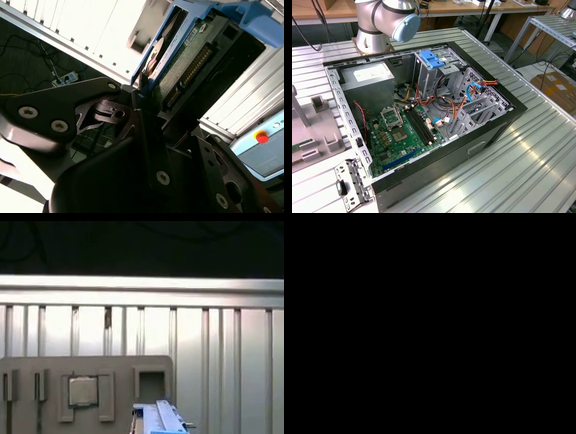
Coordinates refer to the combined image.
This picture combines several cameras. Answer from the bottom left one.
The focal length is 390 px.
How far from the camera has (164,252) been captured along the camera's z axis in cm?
131.2

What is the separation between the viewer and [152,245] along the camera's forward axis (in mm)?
1312

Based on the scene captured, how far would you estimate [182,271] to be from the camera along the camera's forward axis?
4.296 ft

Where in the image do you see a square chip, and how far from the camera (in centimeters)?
(82,391), 44.4 centimeters

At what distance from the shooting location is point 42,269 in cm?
128.8

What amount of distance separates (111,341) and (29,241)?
944mm

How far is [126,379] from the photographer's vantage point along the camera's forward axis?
454 mm

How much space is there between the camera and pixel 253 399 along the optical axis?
1.540 feet

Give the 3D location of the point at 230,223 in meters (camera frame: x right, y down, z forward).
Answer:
(0.304, -0.355, 1.335)

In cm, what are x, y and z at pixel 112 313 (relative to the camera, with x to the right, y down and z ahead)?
(-3.6, -1.6, 47.2)

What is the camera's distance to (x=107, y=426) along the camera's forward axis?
448 millimetres

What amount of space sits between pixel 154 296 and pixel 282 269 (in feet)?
3.22

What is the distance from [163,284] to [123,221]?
35.29 inches

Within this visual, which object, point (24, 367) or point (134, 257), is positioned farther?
point (134, 257)

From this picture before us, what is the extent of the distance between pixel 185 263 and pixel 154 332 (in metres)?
0.88

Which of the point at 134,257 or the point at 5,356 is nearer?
the point at 5,356

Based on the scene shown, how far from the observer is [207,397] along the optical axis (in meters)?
0.47
